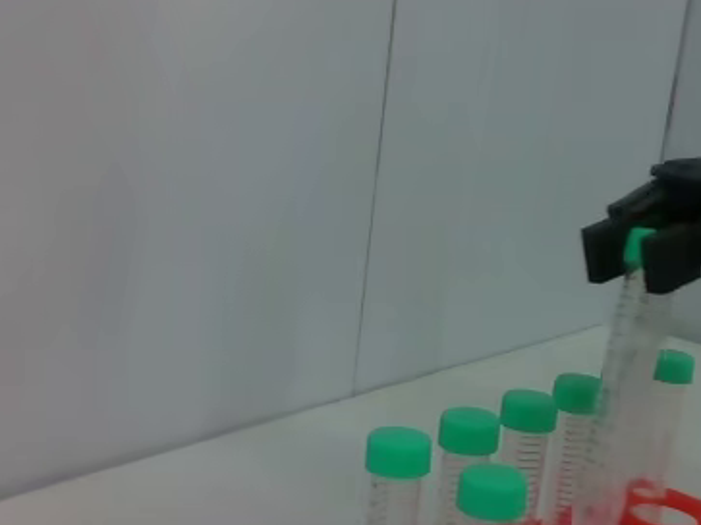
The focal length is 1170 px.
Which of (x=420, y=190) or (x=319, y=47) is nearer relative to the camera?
(x=319, y=47)

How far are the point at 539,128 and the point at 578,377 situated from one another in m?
0.407

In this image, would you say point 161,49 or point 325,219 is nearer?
point 161,49

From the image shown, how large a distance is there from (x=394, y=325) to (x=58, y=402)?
25.2 centimetres

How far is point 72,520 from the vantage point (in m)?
0.544

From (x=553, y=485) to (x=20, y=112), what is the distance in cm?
27.5

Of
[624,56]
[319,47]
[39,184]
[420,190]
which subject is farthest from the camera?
[624,56]

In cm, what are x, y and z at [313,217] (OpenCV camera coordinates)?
(-2.1, -2.6, 67.6)

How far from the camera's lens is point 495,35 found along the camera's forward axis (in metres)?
0.762

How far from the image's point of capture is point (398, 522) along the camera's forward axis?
1.224ft

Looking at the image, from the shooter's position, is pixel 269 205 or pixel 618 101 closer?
pixel 269 205

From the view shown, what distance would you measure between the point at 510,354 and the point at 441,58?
258mm

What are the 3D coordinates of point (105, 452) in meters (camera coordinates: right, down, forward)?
(-0.124, 0.097, 0.606)

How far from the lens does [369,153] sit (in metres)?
0.699

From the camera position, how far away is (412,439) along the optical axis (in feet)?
1.217

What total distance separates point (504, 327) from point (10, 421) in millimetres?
412

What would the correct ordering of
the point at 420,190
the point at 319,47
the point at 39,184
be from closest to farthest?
the point at 39,184 → the point at 319,47 → the point at 420,190

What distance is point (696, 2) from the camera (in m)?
0.954

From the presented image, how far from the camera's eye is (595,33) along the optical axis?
85.4 centimetres

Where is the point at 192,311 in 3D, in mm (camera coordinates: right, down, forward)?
(-83, 26, 624)

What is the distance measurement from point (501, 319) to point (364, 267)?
17.4 cm

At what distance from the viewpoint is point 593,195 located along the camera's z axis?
91.5cm

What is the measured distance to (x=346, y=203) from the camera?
695 mm
